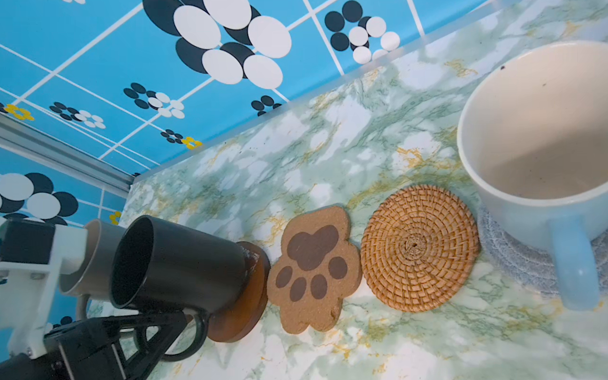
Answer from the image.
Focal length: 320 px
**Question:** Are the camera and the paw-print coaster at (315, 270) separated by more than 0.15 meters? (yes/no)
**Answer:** Yes

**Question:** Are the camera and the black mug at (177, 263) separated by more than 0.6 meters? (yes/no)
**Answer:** No

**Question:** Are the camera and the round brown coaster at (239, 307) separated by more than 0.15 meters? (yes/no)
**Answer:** Yes

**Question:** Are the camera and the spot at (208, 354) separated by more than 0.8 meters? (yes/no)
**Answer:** No

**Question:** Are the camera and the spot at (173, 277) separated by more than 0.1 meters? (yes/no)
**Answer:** Yes

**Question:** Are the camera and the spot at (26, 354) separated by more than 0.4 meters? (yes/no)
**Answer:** No

